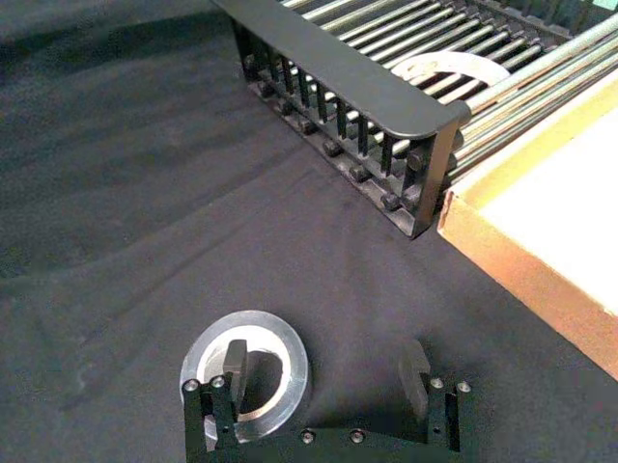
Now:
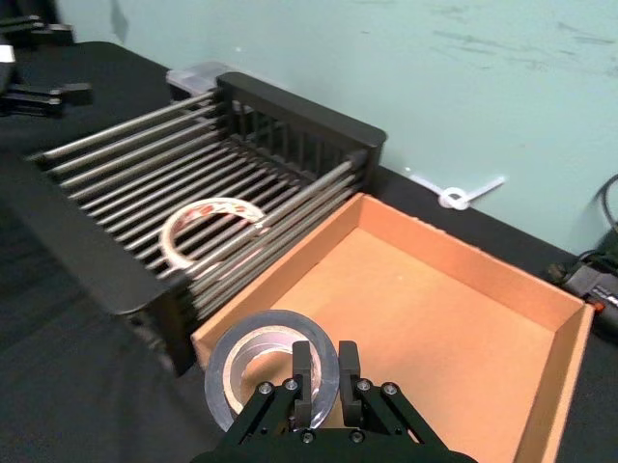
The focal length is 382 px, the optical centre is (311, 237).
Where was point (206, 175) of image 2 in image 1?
[418, 32]
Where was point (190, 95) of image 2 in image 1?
out of view
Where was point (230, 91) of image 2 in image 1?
out of view
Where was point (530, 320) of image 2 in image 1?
out of view
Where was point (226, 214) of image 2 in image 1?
[452, 73]
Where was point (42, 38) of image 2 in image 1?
out of view
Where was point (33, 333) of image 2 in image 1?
[257, 178]
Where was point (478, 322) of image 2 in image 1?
out of view
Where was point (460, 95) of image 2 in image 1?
out of view
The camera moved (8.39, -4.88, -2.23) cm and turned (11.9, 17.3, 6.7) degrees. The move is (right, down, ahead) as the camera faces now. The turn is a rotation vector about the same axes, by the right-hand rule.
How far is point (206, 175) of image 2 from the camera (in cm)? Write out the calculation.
In image 1: (418, 32)
Lens distortion: small
Corrected for the turn = (418, 32) rotated by (-11.9, -17.3, -6.7) degrees = (279, 126)
Parallax in x = 279 - 206 = 73 px
Pixels from centre = 279 - 311 = -32 px
Depth = (focal length · move right - pixels from centre · move ahead) / parallax = (382 · 8.39 - (-32) · (-2.23)) / 73 = (3204.98 - 71.36) / 73 = 3133.62 / 73 = 42.9 cm
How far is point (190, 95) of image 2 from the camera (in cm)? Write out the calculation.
In image 1: out of view, so can't triangulate
Estimated depth ≈ 50.6 cm
